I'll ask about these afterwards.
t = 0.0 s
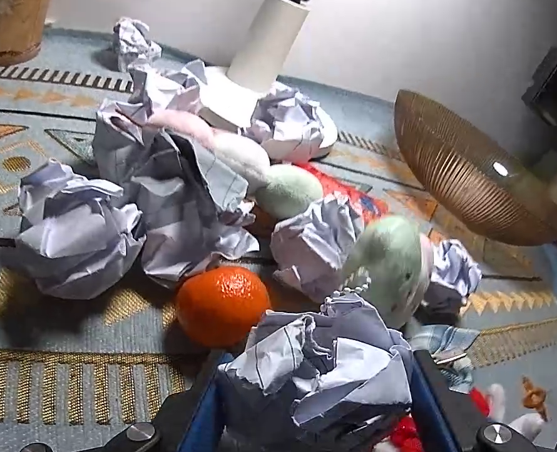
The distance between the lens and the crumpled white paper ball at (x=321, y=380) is 0.081 meters.
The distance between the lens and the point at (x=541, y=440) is 0.190 meters.
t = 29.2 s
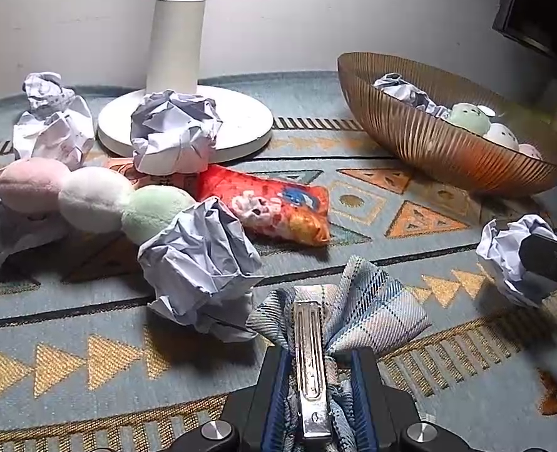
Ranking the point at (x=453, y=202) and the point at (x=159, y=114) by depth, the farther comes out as the point at (x=453, y=202).
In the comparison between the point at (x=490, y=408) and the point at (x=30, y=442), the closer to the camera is the point at (x=30, y=442).
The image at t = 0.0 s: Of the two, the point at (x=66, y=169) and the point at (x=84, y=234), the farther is the point at (x=66, y=169).
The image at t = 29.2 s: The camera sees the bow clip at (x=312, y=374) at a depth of 0.108 meters.
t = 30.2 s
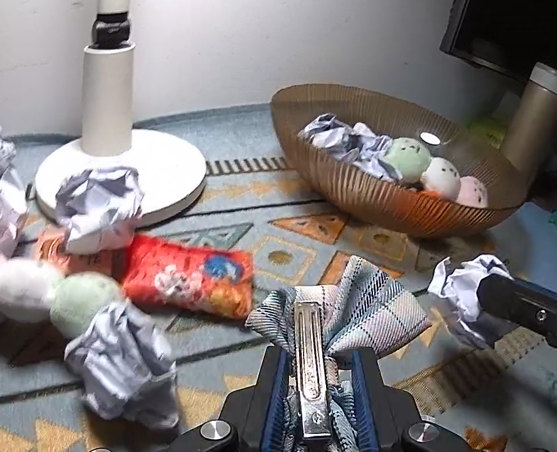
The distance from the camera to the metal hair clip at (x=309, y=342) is 0.117 meters.
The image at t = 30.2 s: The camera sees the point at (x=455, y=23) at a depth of 0.370 meters.
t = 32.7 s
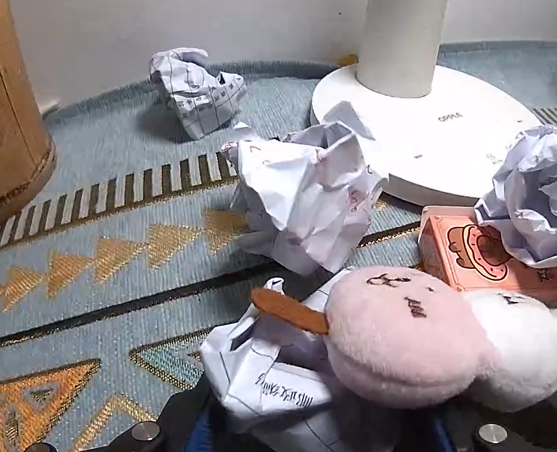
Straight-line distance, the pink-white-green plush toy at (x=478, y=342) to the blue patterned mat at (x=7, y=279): 0.200 meters.
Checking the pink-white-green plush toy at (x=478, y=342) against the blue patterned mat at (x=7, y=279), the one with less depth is the pink-white-green plush toy.
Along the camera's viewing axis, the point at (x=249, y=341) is 0.095 meters out.
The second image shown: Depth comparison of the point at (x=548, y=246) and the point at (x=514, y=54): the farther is the point at (x=514, y=54).
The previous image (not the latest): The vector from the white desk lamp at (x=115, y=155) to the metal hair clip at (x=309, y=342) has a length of 0.292 meters.
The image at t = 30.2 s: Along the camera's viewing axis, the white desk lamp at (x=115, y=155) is 0.335 meters out.
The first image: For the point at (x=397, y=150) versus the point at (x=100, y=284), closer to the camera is the point at (x=100, y=284).
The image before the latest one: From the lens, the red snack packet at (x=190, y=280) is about 0.221 meters away.
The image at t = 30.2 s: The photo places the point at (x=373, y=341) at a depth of 0.121 meters.
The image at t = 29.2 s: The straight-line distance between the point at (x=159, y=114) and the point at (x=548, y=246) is 0.223 meters.
